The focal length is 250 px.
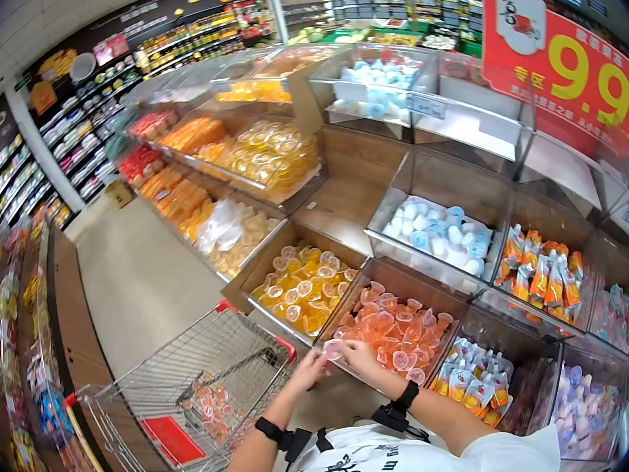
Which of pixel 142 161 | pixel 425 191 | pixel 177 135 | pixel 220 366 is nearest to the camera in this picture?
pixel 425 191

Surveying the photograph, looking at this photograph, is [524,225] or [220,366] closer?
[524,225]

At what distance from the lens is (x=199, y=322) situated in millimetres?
820

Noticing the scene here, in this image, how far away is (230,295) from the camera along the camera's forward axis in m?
0.762

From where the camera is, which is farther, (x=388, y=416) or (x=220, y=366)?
(x=220, y=366)

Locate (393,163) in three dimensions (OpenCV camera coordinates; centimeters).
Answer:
(25.2, -22.9, 75.6)

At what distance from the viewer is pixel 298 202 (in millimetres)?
891

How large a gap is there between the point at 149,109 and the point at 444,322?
2463mm

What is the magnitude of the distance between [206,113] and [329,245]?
3.123ft

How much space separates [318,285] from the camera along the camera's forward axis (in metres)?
0.759

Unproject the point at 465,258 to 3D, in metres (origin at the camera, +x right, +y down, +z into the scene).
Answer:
(0.399, 0.062, 0.581)

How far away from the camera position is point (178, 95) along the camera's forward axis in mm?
1311

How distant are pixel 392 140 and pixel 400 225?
0.239 m

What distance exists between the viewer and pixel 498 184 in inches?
23.03

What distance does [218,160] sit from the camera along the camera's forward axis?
0.861m

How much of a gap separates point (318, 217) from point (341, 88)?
413mm

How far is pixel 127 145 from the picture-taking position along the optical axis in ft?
6.658

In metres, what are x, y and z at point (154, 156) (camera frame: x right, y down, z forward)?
(-1.097, -0.541, 1.429)

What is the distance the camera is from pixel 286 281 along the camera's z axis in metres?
0.808

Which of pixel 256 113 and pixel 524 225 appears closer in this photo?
pixel 524 225

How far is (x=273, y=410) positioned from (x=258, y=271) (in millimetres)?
501

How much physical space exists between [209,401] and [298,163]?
0.999 m

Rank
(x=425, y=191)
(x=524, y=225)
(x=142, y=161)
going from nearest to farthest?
(x=524, y=225), (x=425, y=191), (x=142, y=161)
